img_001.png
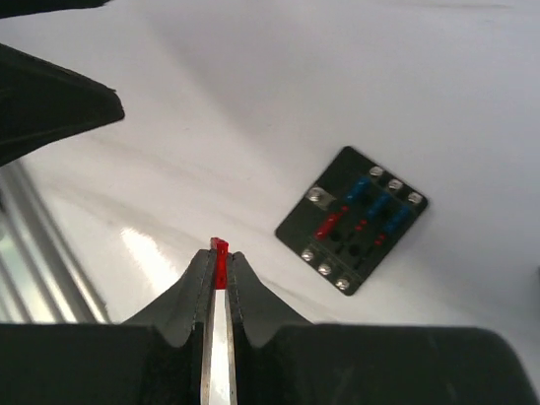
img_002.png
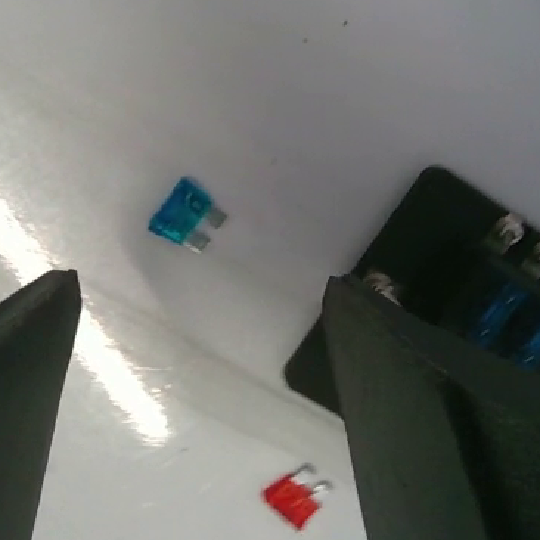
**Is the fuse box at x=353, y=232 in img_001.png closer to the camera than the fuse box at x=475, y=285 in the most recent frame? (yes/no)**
No.

